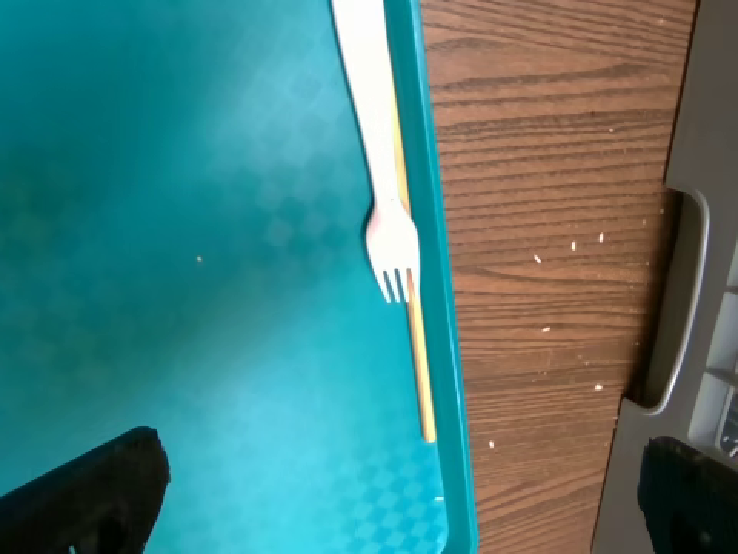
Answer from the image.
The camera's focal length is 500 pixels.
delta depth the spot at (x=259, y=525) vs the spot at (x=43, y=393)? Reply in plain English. By about 2.2 inches.
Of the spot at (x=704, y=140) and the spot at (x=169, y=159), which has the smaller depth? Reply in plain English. The spot at (x=169, y=159).
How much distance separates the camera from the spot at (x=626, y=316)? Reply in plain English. Around 12.8 inches.
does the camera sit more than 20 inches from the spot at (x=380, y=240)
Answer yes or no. no
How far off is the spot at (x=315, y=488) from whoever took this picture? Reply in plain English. It's 11.7 inches away.
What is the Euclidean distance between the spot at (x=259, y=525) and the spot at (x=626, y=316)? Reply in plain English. Straight line: 10.6 inches.
